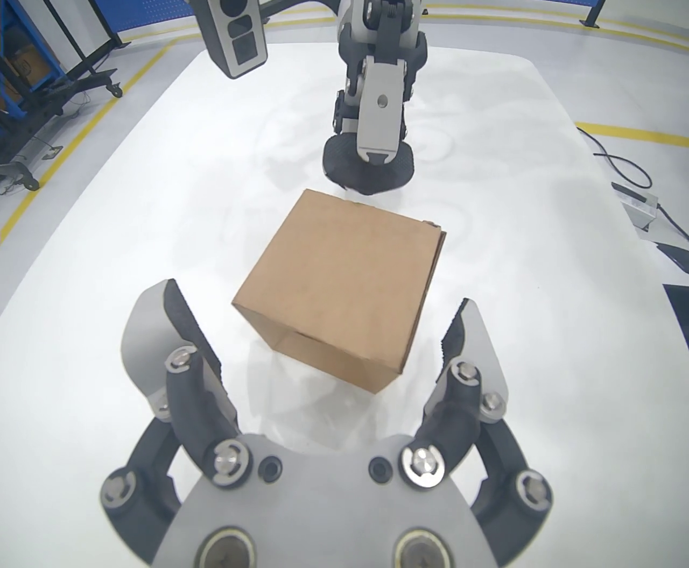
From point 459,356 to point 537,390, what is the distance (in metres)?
0.13

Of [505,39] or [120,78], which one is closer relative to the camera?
[505,39]

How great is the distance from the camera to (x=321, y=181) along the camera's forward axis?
0.888 ft

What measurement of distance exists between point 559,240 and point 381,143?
207mm

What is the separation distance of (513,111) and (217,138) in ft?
1.29

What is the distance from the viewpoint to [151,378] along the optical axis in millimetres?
75

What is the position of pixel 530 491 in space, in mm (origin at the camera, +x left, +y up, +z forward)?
(-51, -52, 60)

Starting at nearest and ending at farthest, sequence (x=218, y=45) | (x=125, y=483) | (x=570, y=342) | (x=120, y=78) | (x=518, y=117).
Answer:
(x=125, y=483) < (x=218, y=45) < (x=570, y=342) < (x=518, y=117) < (x=120, y=78)

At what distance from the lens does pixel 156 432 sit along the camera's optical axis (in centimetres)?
7.6

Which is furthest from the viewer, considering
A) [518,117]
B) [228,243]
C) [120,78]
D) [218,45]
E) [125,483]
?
[120,78]

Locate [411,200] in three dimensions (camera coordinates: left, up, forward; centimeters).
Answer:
(-8.2, 8.8, 25.5)

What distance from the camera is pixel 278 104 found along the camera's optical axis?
0.35 meters

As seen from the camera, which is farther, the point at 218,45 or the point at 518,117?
the point at 518,117

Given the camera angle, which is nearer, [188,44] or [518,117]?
[518,117]

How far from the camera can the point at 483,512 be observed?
6.2 centimetres

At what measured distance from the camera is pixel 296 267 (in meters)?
0.12

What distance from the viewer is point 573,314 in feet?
0.63

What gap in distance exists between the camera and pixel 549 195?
0.25 m

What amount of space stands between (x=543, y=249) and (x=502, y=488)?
0.23 meters

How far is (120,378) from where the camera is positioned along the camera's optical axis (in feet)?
0.60

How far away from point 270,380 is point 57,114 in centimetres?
293.6

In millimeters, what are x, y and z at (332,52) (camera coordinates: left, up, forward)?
(-6, 404, 420)

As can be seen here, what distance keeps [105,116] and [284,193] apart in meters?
2.34
